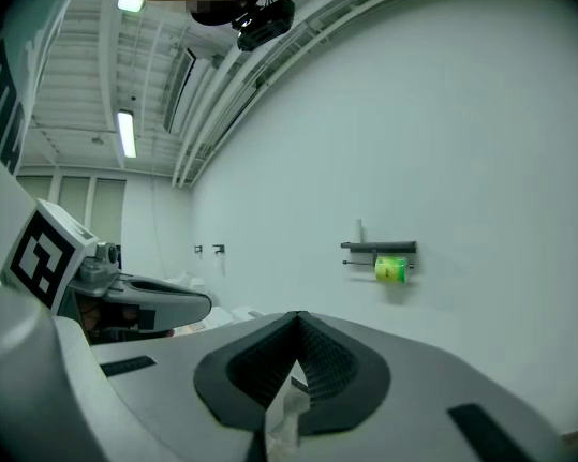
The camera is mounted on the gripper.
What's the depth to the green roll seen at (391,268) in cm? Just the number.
48.7
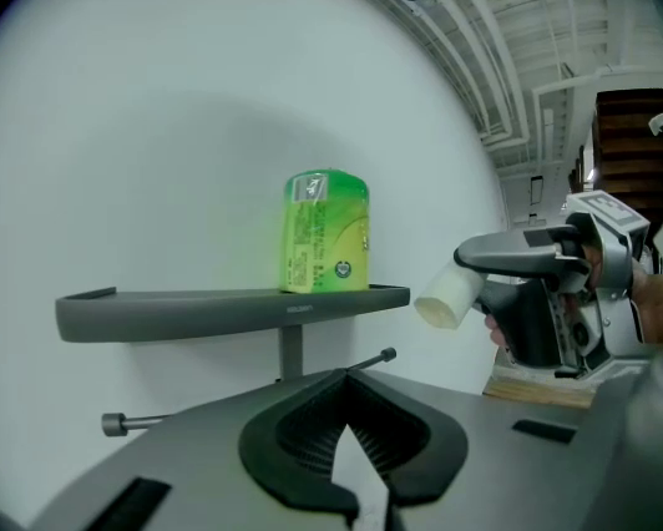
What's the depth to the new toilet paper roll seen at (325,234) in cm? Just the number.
14.6
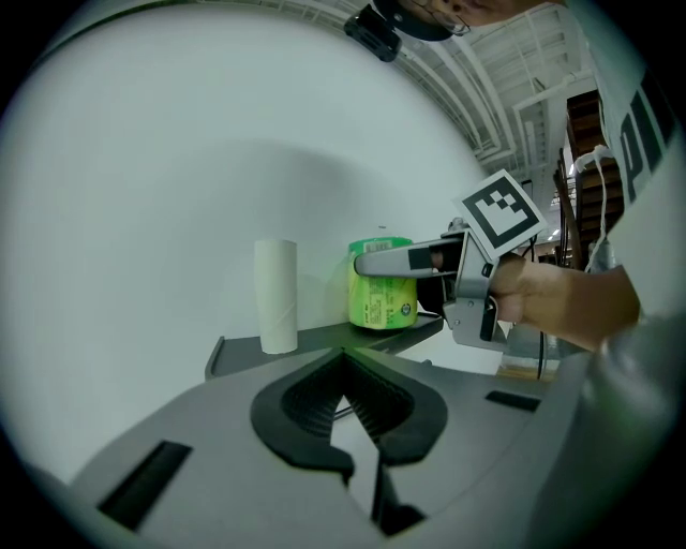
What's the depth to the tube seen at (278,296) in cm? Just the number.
13.4
